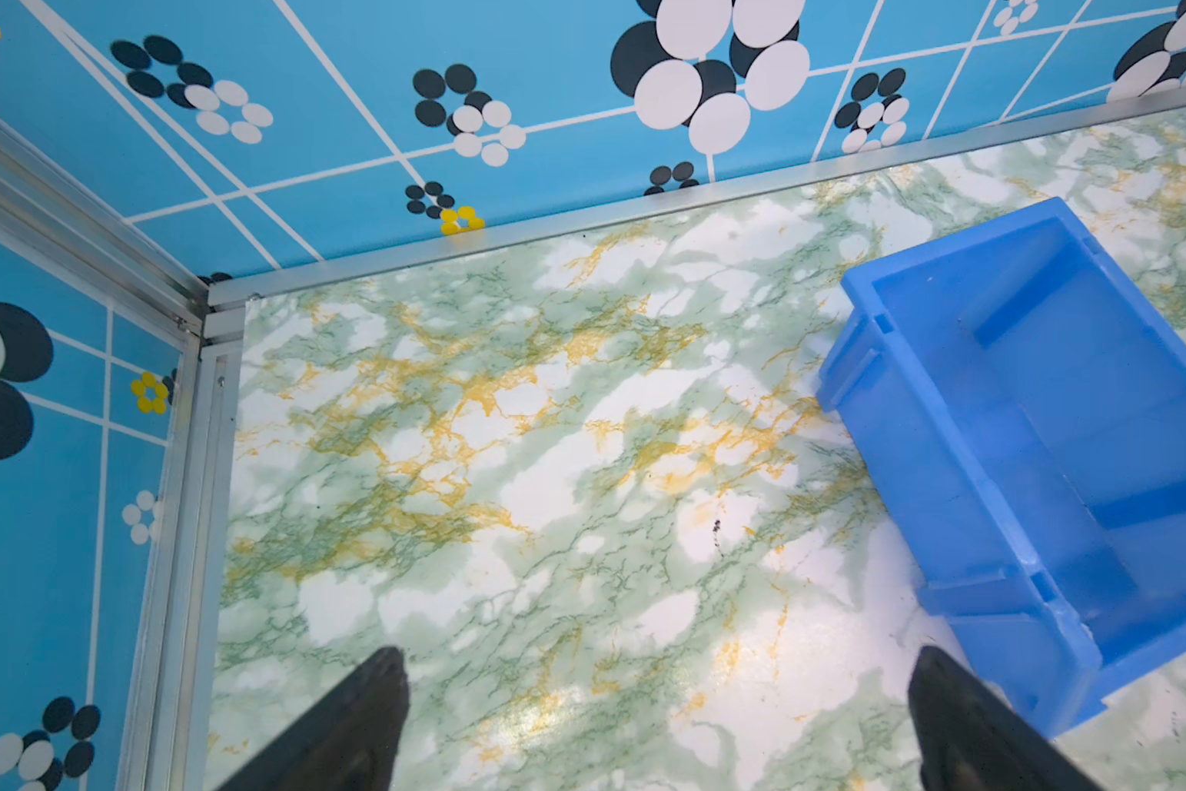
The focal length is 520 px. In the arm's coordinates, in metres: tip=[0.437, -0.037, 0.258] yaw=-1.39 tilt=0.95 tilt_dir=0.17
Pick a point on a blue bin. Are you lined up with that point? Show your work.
Blue bin: at (1111, 527)
Spot straight below the gripper: (637, 673)
Gap right in the picture ~ 0.313 m
Gap up in the picture ~ 0.078 m
Picture right, in the arm's axes = (cos(yaw), sin(yaw)) = (cos(-1.39), sin(-1.39)) = (0.180, -0.984)
Picture up, in the arm's axes = (-sin(yaw), cos(yaw)) = (0.984, 0.180)
Move = gap right * picture right + gap up * picture up = 0.313 * (0.180, -0.984) + 0.078 * (0.984, 0.180) = (0.133, -0.294) m
Target = tip + move = (0.437, -0.037) + (0.133, -0.294) = (0.570, -0.331) m
Length of the move = sqrt(0.133**2 + (-0.294)**2) = 0.323 m
Lined up (within 0.02 m)? 0.323 >= 0.02, so no
